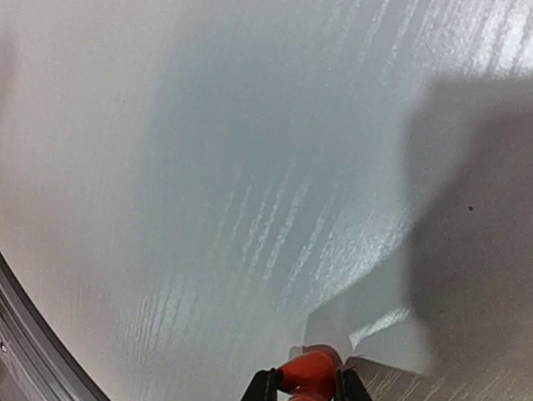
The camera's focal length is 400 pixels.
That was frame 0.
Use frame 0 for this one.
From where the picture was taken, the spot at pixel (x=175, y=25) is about 109 millimetres away.
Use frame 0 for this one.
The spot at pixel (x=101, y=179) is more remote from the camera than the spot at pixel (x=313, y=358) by 48 millimetres.
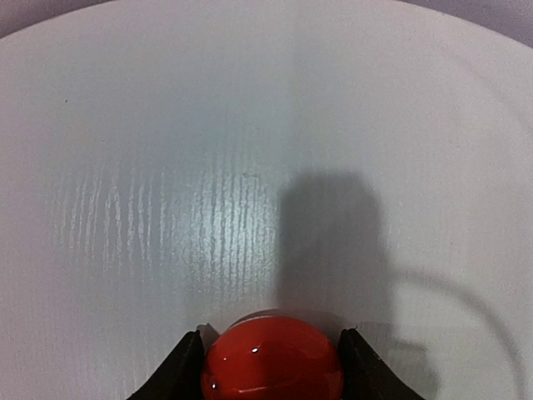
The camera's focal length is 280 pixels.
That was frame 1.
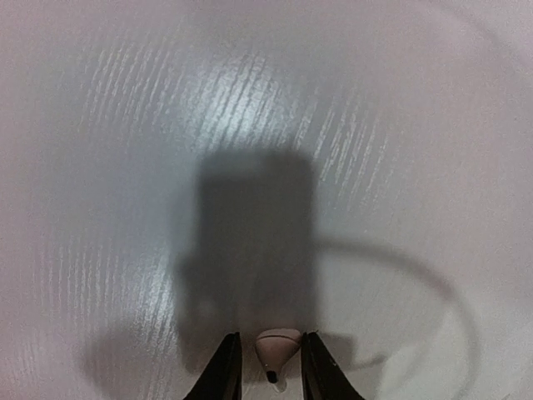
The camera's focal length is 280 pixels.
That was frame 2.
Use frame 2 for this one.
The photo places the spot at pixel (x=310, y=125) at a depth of 86 millimetres.
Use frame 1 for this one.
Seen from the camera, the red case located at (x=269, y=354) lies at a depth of 74 millimetres.
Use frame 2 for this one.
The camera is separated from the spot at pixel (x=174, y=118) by 83 millimetres.
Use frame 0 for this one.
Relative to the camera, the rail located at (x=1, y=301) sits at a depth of 279 millimetres.
